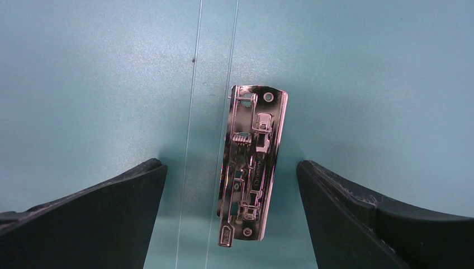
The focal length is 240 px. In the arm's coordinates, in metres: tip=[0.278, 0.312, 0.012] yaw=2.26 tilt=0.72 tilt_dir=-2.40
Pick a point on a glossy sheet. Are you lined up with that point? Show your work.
Glossy sheet: at (112, 102)
Going straight down, the gripper lands at: (230, 164)
Gap right in the picture ≈ -0.073 m
Gap up in the picture ≈ 0.038 m
Picture right, in the arm's axes = (cos(yaw), sin(yaw)) = (cos(2.26), sin(2.26)) = (-0.636, 0.772)
Picture up, in the arm's axes = (-sin(yaw), cos(yaw)) = (-0.772, -0.636)
Move = gap right × picture right + gap up × picture up = -0.073 × (-0.636, 0.772) + 0.038 × (-0.772, -0.636) = (0.017, -0.081) m
Goal = tip + move = (0.278, 0.312) + (0.017, -0.081) = (0.295, 0.231) m
Length of the move = √(0.017² + (-0.081)²) = 0.083 m
Lined up (within 0.02 m)? 0.083 ≥ 0.02, so no
